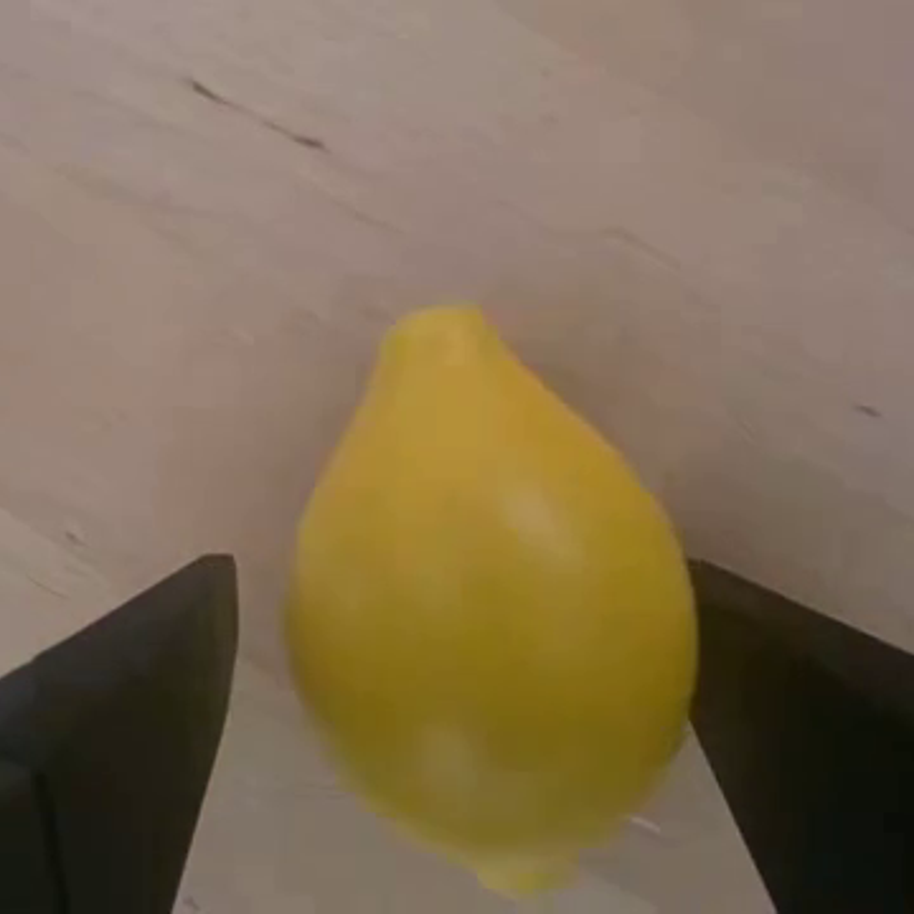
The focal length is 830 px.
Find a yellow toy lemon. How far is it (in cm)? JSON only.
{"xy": [491, 592], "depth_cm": 7.6}
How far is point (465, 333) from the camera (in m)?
0.087
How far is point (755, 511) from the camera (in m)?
0.106
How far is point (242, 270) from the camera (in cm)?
11.1
